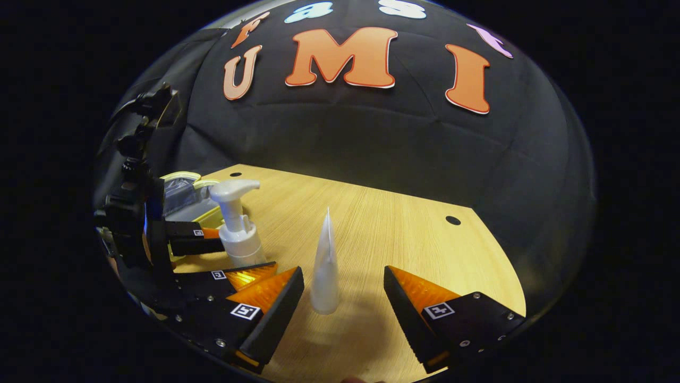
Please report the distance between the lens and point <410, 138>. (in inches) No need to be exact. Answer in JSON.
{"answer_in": 19}

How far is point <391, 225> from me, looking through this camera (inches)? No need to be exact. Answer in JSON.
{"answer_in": 16}

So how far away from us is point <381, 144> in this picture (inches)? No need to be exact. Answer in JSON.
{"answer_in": 21}

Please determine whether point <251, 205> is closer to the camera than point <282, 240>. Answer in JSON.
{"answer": false}

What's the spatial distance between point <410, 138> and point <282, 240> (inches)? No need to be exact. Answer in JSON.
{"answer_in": 19}

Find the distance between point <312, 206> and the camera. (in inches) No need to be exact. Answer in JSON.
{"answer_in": 19}

